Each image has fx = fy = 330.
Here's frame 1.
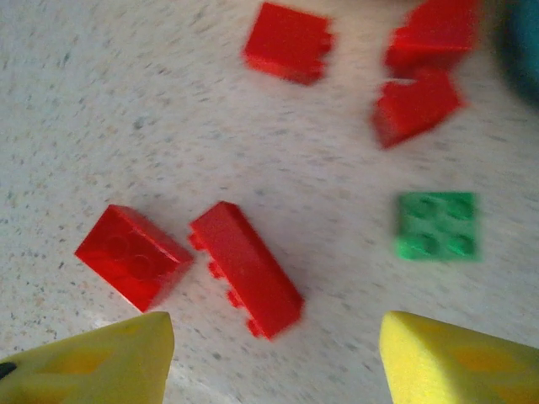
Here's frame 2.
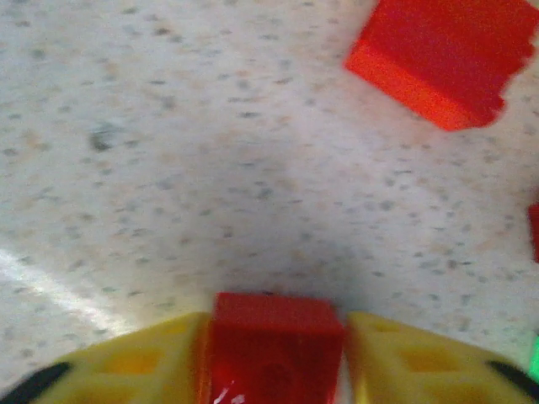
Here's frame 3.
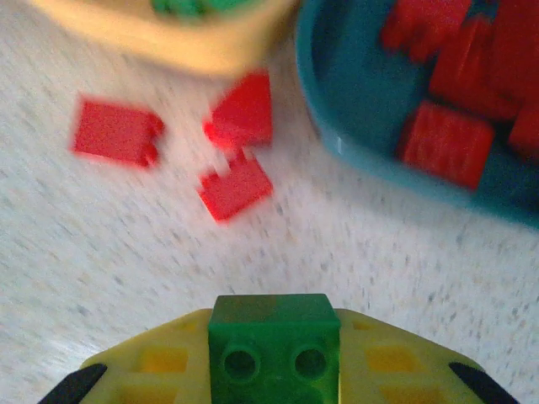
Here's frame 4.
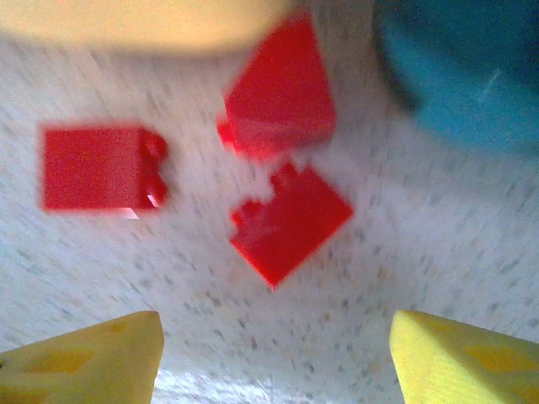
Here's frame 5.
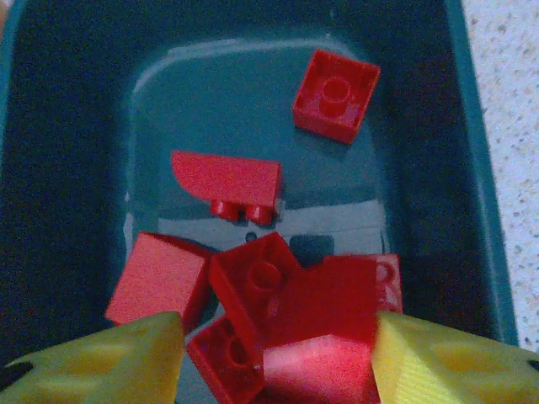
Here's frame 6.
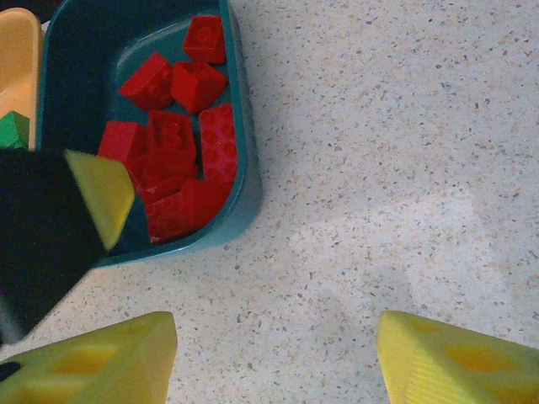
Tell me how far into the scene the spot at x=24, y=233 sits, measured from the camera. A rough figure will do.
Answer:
about 91mm
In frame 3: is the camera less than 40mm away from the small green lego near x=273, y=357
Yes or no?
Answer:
no
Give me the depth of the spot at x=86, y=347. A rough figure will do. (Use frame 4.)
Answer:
about 71mm
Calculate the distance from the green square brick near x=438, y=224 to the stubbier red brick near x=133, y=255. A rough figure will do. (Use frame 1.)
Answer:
about 144mm
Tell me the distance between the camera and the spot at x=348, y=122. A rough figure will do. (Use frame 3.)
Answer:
about 182mm
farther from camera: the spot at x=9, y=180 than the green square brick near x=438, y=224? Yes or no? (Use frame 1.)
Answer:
yes
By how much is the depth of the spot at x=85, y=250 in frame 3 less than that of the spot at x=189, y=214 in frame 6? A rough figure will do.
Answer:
56mm
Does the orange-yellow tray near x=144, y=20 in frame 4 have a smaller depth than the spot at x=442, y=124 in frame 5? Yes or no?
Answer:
yes
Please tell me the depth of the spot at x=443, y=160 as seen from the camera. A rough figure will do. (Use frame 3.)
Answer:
about 163mm
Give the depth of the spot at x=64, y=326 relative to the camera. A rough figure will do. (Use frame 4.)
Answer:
about 133mm
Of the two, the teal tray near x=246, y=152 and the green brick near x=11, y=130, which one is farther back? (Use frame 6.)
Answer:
the green brick
